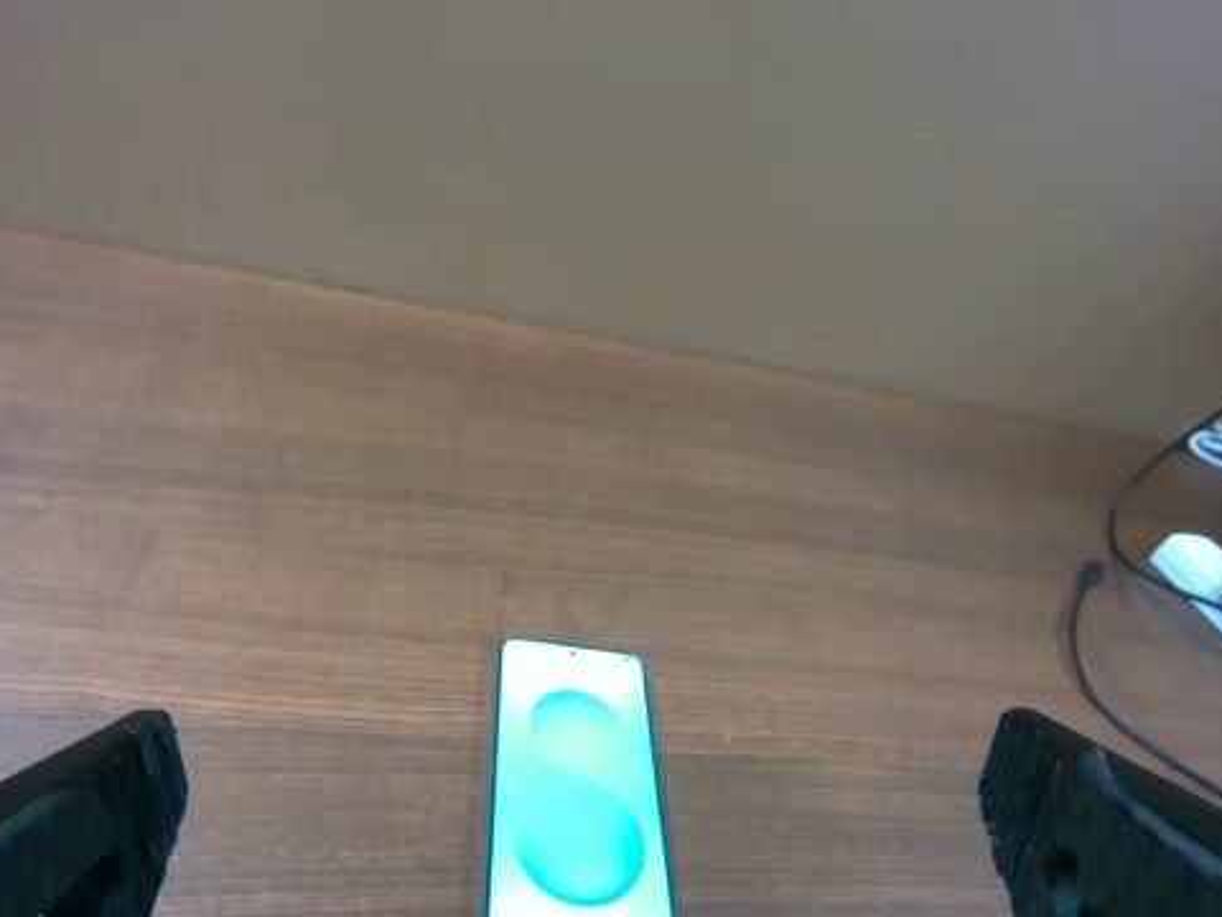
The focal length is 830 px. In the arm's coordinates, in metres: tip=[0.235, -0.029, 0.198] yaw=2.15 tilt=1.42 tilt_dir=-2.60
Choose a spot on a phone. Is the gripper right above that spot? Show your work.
Phone: at (579, 826)
Going straight down, the gripper lands: below the picture
Offset right in the picture: about 0.054 m
Offset up in the picture: about 0.120 m
Picture right, in the arm's axes = (cos(yaw), sin(yaw)) = (cos(2.15), sin(2.15)) = (-0.547, 0.837)
Picture up, in the arm's axes = (-sin(yaw), cos(yaw)) = (-0.837, -0.547)
Move = offset right * picture right + offset up * picture up = 0.054 * (-0.547, 0.837) + 0.120 * (-0.837, -0.547) = (-0.130, -0.020) m
New position = tip + move = (0.235, -0.029) + (-0.130, -0.020) = (0.105, -0.049) m
Length of the move = sqrt((-0.130)^2 + (-0.020)^2) = 0.132 m
Lined up (within 0.02 m)? 0.132 >= 0.02, so no
